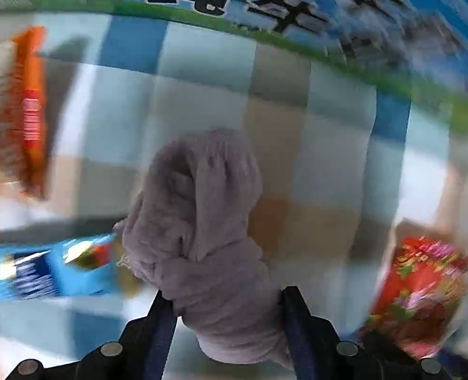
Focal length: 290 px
> Which lies at the greater depth: the blue wrapper near (2, 275) or the spot at pixel (315, 292)?
the spot at pixel (315, 292)
> hey which is further back, the spot at pixel (315, 173) or the spot at pixel (5, 217)
the spot at pixel (315, 173)
> Need depth of the spot at pixel (356, 256) from the camera.
approximately 18.8 cm
> Depth order question: does the spot at pixel (324, 294) come after the spot at pixel (136, 89) going away from the camera?
yes
